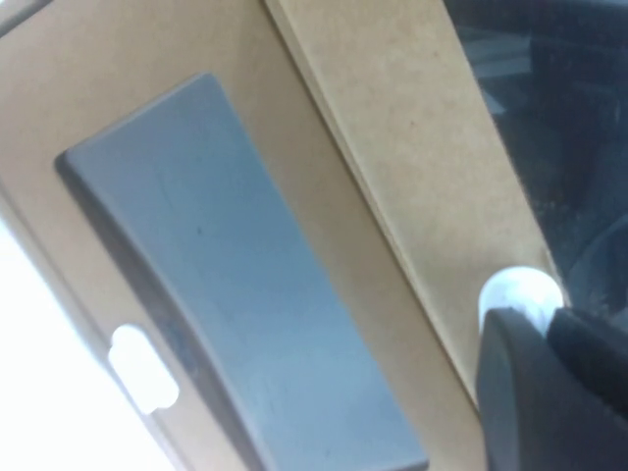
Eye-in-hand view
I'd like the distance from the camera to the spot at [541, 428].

2.7 in.

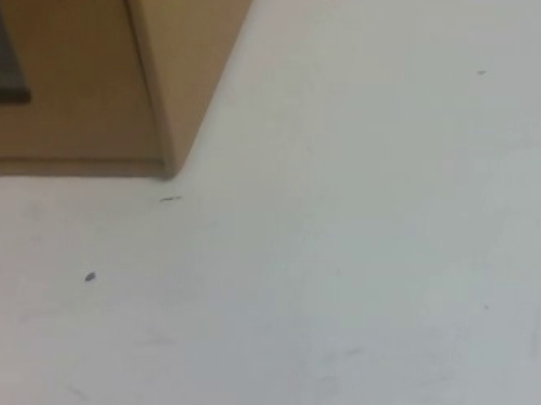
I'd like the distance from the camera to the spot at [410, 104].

15.6 in.

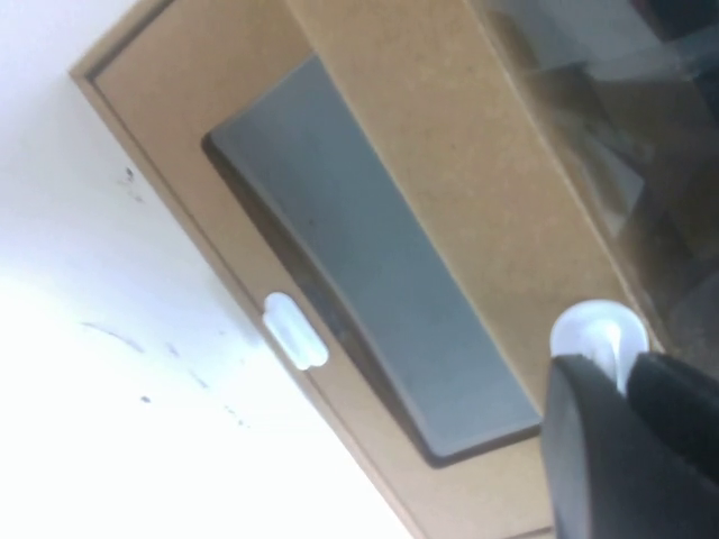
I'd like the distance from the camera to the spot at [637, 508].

2.5 in.

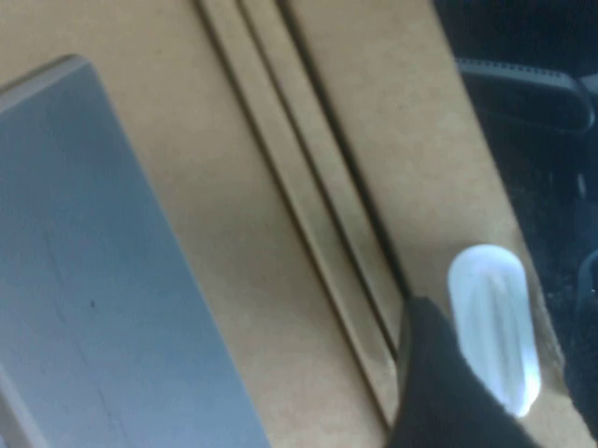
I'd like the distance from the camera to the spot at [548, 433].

4.8 in.

